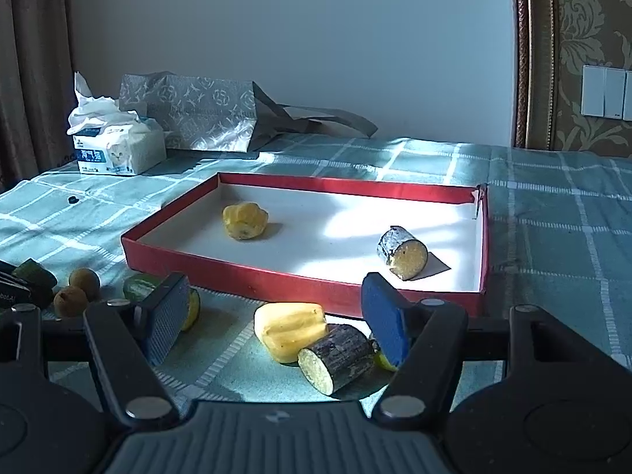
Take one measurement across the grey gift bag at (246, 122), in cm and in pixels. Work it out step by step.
Actual span ≈ 11.0 cm
Endpoints: (243, 151), (251, 81)
Span in the image = √((251 − 243)² + (151 − 81)²) = 70 px
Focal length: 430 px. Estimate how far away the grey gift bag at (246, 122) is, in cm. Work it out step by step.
Depth = focal length × actual span / span in the image = 430 × 11.0 / 70 = 67.6 cm
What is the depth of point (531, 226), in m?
0.40
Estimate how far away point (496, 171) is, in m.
0.55
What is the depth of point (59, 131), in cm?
122.9
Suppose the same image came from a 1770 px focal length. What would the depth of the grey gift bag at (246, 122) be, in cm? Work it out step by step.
Depth = focal length × actual span / span in the image = 1770 × 11.0 / 70 = 278.1 cm
